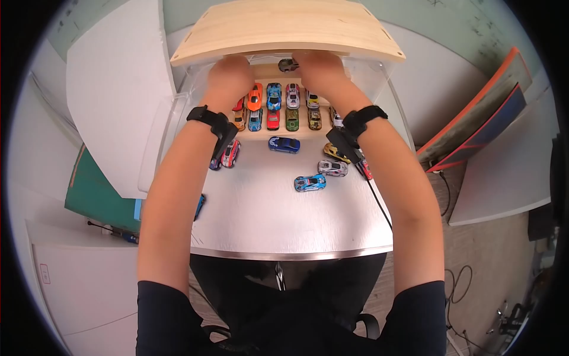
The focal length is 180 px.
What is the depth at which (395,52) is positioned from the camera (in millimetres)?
170

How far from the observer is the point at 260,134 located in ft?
1.321

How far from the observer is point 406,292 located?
0.156m

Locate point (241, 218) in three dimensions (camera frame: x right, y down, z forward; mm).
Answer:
(-101, 90, 401)

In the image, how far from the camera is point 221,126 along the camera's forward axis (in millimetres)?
260

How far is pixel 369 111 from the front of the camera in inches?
8.67

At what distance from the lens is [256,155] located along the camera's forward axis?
0.400 metres

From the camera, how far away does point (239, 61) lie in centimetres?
27.6

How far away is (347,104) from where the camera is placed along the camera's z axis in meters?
0.236

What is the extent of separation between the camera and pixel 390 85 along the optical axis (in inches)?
18.12
